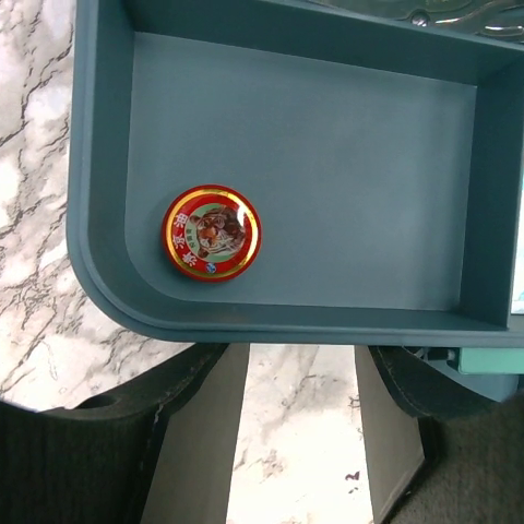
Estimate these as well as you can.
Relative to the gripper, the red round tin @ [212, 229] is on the left.
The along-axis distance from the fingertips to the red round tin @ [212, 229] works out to 0.7 cm.
